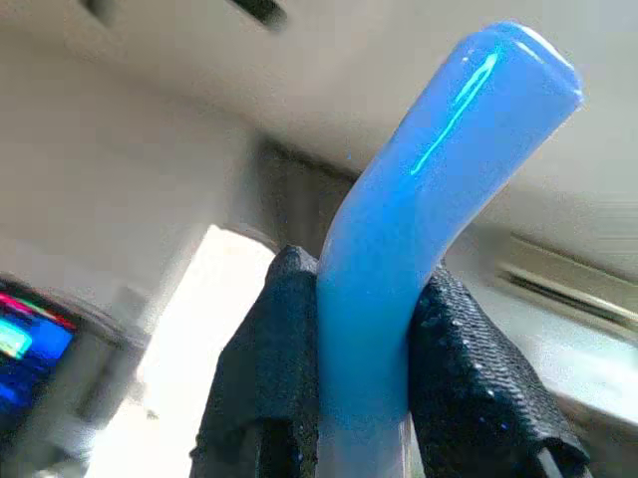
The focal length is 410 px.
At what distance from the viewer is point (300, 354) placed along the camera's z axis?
6.1cm

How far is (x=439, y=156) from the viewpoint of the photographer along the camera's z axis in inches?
2.72

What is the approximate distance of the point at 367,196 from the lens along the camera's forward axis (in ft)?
0.235

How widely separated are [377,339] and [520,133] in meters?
0.043

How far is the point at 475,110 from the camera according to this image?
0.068m

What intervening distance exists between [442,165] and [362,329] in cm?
3.1

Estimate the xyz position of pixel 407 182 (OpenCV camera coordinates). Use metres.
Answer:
(0.015, -0.009, 0.070)

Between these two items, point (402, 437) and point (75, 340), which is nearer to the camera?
point (402, 437)

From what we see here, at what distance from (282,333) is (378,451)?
3.5cm

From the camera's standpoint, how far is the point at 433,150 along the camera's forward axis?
0.069 metres

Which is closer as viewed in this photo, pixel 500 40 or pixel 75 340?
pixel 500 40

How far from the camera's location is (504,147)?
0.069m

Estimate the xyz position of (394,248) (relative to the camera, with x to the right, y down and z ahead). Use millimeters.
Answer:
(13, 2, 71)

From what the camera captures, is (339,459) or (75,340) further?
(75,340)

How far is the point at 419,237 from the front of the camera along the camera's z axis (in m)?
0.070

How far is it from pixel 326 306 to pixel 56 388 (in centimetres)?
104.7

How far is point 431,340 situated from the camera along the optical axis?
0.220ft
